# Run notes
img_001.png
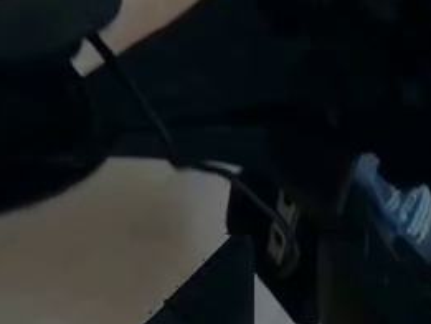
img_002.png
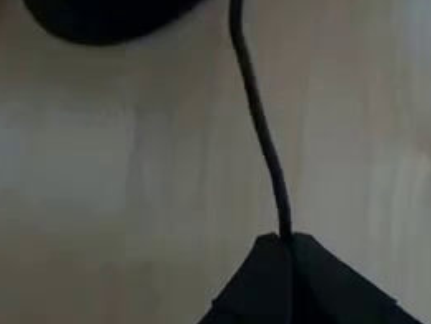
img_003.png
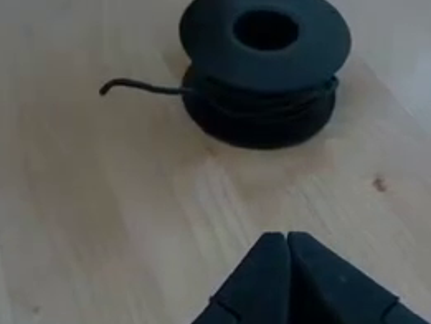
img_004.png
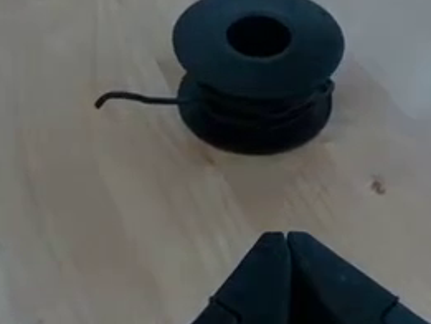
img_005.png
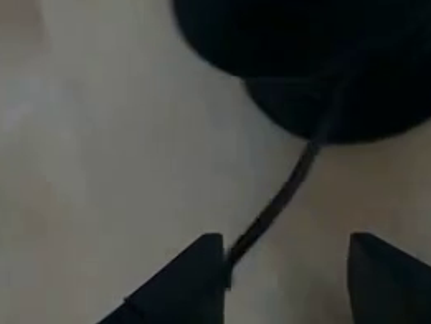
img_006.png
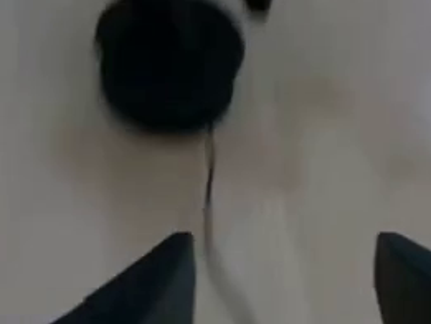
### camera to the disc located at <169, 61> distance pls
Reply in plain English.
The distance from the camera to the disc located at <169, 61> is 265mm.

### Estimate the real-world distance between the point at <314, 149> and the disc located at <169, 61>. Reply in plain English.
Between the point at <314, 149> and the disc located at <169, 61>, the distance is 85mm.

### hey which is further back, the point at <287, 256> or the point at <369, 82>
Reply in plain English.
Ranking the point at <287, 256> and the point at <369, 82> by depth, the farther comes out as the point at <369, 82>.

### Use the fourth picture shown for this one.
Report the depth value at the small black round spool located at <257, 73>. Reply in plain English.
The estimated depth of the small black round spool located at <257, 73> from the camera is 204mm.

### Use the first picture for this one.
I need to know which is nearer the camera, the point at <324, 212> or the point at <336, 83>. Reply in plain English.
Of the point at <324, 212> and the point at <336, 83>, the shallower in depth is the point at <336, 83>.

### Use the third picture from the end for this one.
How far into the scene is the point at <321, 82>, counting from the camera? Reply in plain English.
The distance from the camera to the point at <321, 82> is 203mm.

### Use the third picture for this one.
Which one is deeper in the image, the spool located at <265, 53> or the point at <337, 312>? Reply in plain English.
Between the point at <337, 312> and the spool located at <265, 53>, the more distant from the lens is the spool located at <265, 53>.

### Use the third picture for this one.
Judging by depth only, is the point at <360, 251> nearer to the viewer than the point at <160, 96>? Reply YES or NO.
YES

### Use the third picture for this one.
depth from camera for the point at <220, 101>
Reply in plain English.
The estimated depth of the point at <220, 101> from the camera is 210mm.

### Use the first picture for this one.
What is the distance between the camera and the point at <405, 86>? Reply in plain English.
From the look of it, the point at <405, 86> is 145mm from the camera.

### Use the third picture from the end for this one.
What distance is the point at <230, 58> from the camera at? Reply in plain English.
Relative to the camera, the point at <230, 58> sits at a depth of 209mm.

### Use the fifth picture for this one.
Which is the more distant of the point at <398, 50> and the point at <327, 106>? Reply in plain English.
Ranking the point at <398, 50> and the point at <327, 106> by depth, the farther comes out as the point at <327, 106>.

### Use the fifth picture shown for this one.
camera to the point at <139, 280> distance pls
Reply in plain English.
The scene depth at the point at <139, 280> is 151mm.

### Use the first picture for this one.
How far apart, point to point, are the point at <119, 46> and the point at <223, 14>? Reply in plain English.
The vector from the point at <119, 46> to the point at <223, 14> has a length of 113mm.

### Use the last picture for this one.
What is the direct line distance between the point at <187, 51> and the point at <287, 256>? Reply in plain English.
Going straight from the point at <187, 51> to the point at <287, 256> covers 111mm.

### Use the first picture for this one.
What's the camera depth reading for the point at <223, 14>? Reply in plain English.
The scene depth at the point at <223, 14> is 143mm.

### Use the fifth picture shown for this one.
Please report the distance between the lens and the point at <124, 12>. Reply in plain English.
Seen from the camera, the point at <124, 12> lies at a depth of 195mm.

